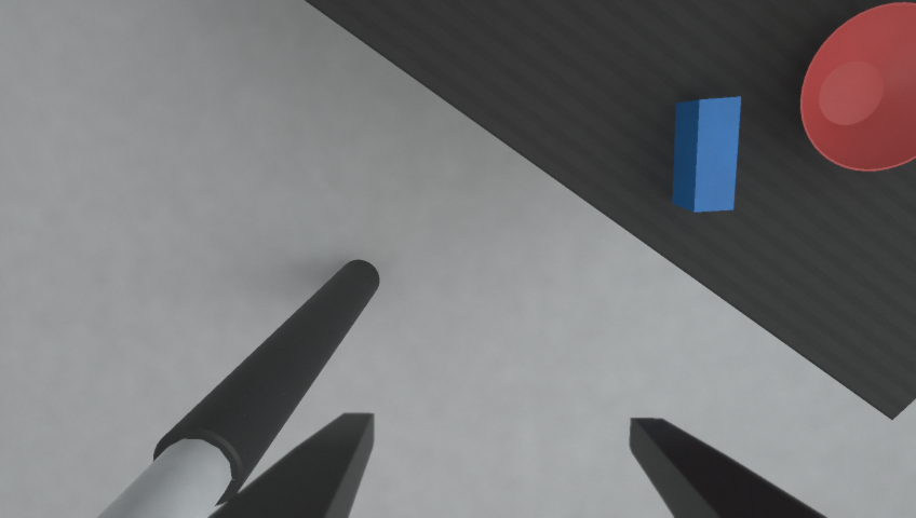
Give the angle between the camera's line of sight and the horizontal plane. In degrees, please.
75

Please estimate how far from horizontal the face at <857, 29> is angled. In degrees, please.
47

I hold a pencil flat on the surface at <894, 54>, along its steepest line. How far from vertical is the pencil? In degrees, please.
47

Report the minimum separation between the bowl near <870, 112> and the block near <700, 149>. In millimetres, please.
44

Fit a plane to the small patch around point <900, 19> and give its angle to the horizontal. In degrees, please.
48

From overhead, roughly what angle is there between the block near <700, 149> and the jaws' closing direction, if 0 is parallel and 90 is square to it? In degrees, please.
85

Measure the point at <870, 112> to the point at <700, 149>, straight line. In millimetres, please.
149

